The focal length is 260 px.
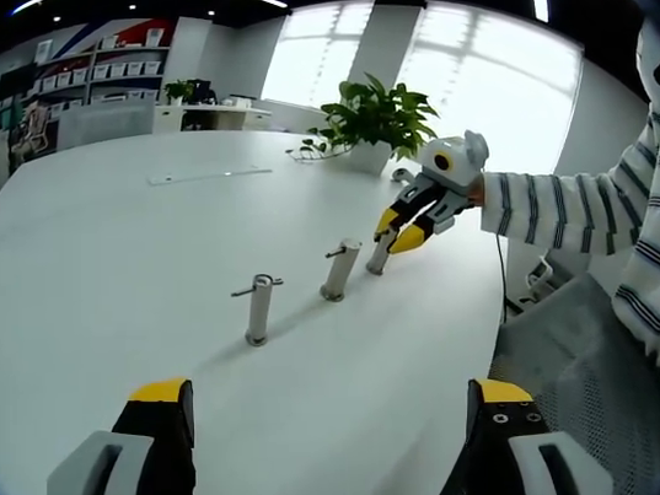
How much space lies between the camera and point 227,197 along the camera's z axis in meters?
0.418

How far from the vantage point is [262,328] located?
189 mm

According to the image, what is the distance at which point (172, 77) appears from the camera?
3.365m

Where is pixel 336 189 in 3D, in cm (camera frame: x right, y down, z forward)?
(1.5, -13.6, 60.3)

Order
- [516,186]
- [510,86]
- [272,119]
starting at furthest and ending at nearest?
[272,119] > [510,86] > [516,186]

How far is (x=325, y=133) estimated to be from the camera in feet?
2.616

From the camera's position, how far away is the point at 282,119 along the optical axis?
339.9cm

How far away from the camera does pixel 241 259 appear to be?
0.283 m

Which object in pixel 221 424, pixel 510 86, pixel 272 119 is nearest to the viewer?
pixel 221 424

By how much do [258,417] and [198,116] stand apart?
13.036ft

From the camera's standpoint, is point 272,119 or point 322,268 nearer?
point 322,268

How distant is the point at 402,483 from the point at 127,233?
1.262 ft

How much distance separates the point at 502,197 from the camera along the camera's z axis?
316 millimetres

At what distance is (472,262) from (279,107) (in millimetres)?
3706

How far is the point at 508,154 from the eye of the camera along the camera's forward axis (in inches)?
73.73

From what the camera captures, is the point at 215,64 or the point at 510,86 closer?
the point at 510,86

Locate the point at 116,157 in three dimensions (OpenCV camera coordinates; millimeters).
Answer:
(-554, -253, 484)

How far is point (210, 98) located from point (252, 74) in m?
1.203

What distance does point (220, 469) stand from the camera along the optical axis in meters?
0.102

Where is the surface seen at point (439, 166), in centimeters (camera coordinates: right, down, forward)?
(14.1, -10.8, 30.8)

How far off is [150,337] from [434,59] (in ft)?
9.755

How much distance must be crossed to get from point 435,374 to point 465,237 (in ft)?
1.620

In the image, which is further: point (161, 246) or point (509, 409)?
point (161, 246)
